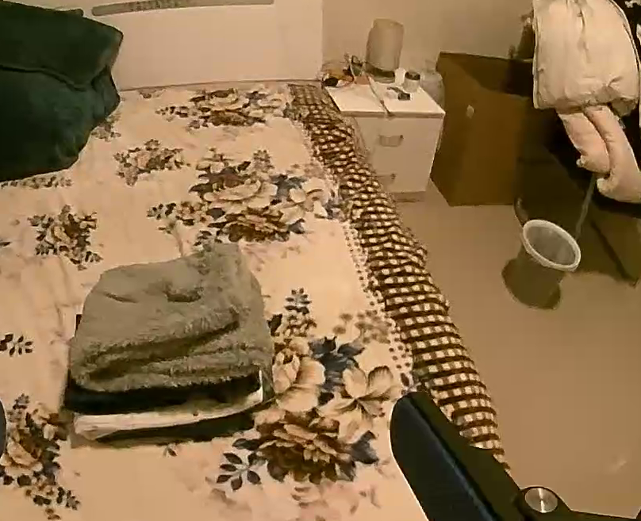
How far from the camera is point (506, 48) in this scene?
7.319ft

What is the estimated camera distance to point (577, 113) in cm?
168.4

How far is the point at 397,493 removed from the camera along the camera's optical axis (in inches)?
28.53

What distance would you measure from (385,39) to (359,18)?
0.481 ft

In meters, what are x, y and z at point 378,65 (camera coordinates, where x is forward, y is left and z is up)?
(2.054, -0.297, 0.866)

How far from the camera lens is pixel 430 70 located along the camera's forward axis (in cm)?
220.7

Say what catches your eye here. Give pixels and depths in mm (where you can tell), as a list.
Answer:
- wastebasket (550,251): 1939 mm
- white nightstand (391,132)
- fuzzy grey garment (173,319)

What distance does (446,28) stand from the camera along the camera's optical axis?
2.087m

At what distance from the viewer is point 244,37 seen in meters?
1.849

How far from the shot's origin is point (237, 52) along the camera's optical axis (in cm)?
188.0

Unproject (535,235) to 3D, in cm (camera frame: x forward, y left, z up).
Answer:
(193.6, -94.2, 10.4)

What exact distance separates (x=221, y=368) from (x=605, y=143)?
1.682 meters

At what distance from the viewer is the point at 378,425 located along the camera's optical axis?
2.679 ft

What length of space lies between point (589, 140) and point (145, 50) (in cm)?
183.5
